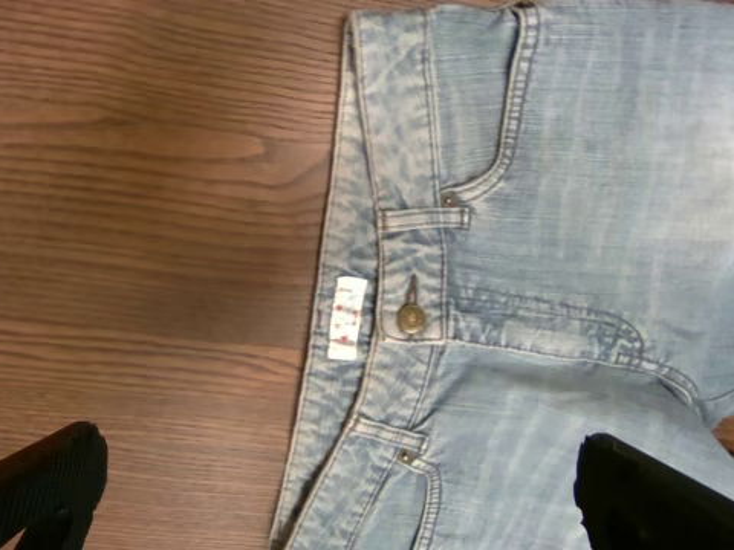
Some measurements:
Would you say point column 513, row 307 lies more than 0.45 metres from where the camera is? no
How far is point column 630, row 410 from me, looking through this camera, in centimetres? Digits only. 35.0
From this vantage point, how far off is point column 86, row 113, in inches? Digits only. 10.1
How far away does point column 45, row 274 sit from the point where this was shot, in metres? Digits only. 0.272
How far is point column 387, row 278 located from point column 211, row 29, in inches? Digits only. 6.6
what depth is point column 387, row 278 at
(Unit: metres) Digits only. 0.304
